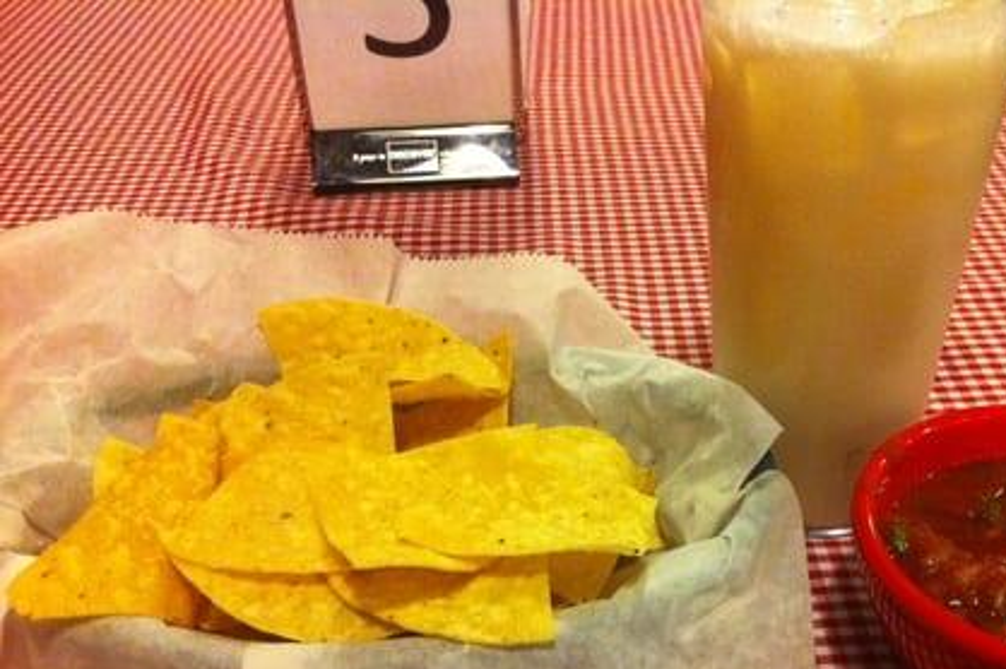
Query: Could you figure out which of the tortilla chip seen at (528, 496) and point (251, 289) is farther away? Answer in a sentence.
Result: Of the two, the tortilla chip seen at (528, 496) and point (251, 289), the farther is point (251, 289).
